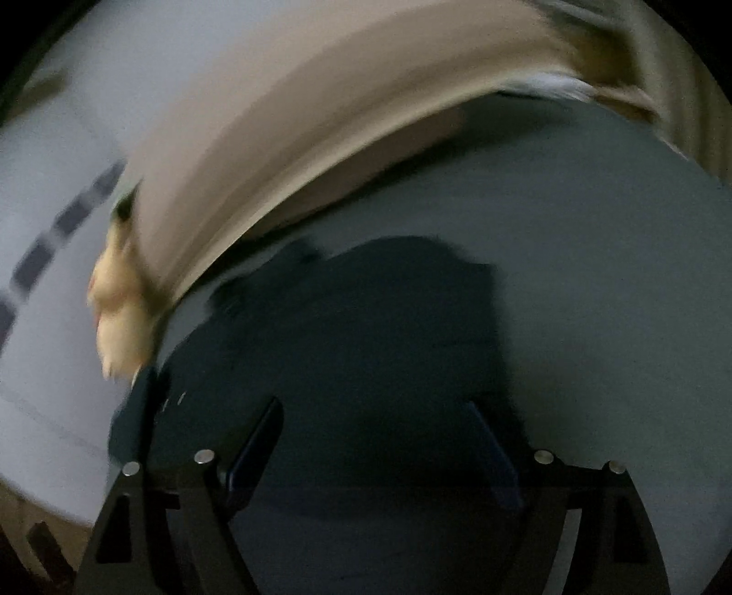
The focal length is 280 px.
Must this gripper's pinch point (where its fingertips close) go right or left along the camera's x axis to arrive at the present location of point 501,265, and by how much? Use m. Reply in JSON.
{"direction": "right", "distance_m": 0.120}

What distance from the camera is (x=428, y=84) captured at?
10.75 inches

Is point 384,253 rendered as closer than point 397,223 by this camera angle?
Yes

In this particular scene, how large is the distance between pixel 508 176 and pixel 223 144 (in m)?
0.426

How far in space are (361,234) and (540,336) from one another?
26.0 cm

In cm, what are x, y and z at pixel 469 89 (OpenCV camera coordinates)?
(13.8, -32.1, 27.0)

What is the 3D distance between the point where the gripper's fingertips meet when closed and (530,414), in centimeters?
11.1

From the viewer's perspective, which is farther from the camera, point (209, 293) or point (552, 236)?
point (209, 293)

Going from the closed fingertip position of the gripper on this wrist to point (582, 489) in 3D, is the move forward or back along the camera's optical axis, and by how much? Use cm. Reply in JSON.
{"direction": "back", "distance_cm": 7.7}

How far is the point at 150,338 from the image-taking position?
495 millimetres

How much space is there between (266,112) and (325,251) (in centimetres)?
23.7

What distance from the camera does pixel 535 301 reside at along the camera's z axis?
19.9 cm

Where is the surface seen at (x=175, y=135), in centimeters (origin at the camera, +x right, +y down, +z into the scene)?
(-38.6, -37.1, 36.5)

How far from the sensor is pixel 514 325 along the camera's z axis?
19.8cm

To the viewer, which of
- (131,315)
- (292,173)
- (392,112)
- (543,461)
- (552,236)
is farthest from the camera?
(131,315)

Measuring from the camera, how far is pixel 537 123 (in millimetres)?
368

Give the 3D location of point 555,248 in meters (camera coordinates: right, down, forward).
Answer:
(0.176, -0.069, 0.217)

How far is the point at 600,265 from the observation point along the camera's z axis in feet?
0.604

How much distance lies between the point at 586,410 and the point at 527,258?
14.7cm

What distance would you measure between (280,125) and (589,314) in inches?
17.15

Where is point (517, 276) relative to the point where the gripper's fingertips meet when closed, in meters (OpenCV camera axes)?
(0.129, -0.076, 0.092)

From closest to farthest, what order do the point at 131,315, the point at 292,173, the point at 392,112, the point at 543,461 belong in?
the point at 543,461 → the point at 392,112 → the point at 292,173 → the point at 131,315

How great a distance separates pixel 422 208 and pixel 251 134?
280 mm

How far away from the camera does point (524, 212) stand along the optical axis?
258mm

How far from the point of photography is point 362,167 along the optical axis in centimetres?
42.5

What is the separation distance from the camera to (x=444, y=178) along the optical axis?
36.2cm

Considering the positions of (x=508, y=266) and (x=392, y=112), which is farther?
(x=392, y=112)
